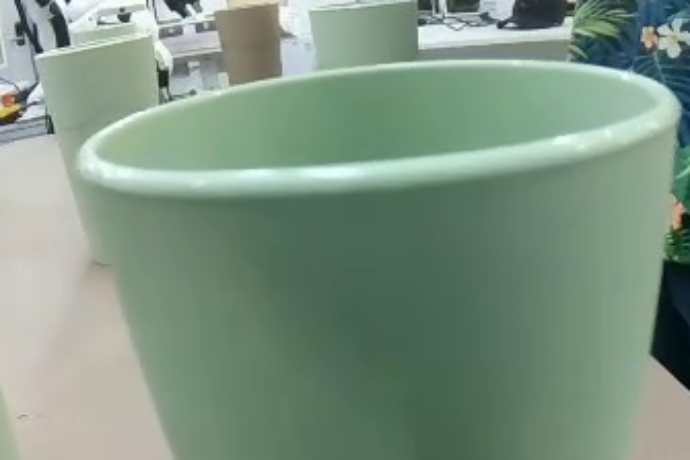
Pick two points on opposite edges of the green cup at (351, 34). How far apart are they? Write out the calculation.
Physical size ≈ 8.0 cm
Edge pixels: (314, 39), (416, 28)
Size in pixels = sqrt((416 - 314)^2 + (39 - 28)^2) = 103 px
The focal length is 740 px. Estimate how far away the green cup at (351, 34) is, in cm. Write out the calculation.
Depth = focal length * physical size / size in pixels = 740 * 8.0 / 103 = 57.5 cm
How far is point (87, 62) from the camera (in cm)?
46.7
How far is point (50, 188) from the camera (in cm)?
78.6
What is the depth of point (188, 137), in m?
0.117
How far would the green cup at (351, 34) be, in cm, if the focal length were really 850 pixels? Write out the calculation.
Depth = focal length * physical size / size in pixels = 850 * 8.0 / 103 = 66.0 cm
